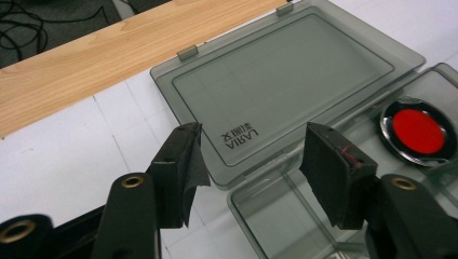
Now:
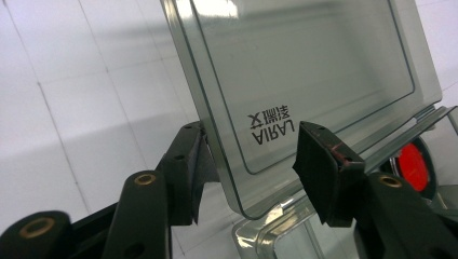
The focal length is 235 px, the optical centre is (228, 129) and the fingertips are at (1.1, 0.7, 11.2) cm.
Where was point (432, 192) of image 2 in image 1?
[451, 151]
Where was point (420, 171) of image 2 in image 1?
[429, 132]
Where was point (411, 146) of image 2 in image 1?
[408, 110]
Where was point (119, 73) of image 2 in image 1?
[152, 119]
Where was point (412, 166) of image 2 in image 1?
[414, 130]
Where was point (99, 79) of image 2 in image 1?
[142, 125]
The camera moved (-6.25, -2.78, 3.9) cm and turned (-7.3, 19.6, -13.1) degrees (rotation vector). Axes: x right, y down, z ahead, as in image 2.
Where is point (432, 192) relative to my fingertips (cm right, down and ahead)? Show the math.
Match in image 1: (451, 151)
Lens distortion: small
With the camera's turn undone = (451, 151) rotated by (7.3, -19.6, 13.1) degrees = (326, 151)
Disparity in x = 326 − 432 = -106 px
Pixels from centre = 326 − 228 = 98 px
Depth = (focal length × move right − pixels from centre × move ahead) / disparity = (235 × (-6.25) − 98 × 3.9) / (-106) = (-1468.75 − 382.2) / (-106) = -1850.95 / (-106) = 17.5 cm
Right of the camera ≈ 15.4 cm
Down from the camera ≈ 4.8 cm
From the fingertips = (right, down, depth) − fingertips = (15.4, 4.8, 17.5) − (1.1, 0.7, 11.2) = (14.3, 4.1, 6.3) cm
Between the fingers? no
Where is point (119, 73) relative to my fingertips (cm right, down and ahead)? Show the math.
Match in image 1: (152, 119)
Lens distortion: small
With the camera's turn undone = (152, 119) rotated by (7.3, -19.6, 13.1) degrees = (55, 52)
Disparity in x = 55 − 119 = -64 px
Pixels from centre = 55 − 228 = -173 px
Depth = (focal length × move right − pixels from centre × move ahead) / disparity = (235 × (-6.25) − (-173) × 3.9) / (-64) = (-1468.75 − (-674.7)) / (-64) = -794.05 / (-64) = 12.4 cm
Right of the camera = (x − centre x) × depth / focal length = (119 − 228) × 12.4 / 235 = -5.8 cm
Down from the camera = (y − centre y) × depth / focal length = (73 − 129) × 12.4 / 235 = -3.0 cm
From the fingertips = (right, down, depth) − fingertips = (-5.8, -3.0, 12.4) − (1.1, 0.7, 11.2) = (-6.9, -3.7, 1.2) cm
Between the fingers? no
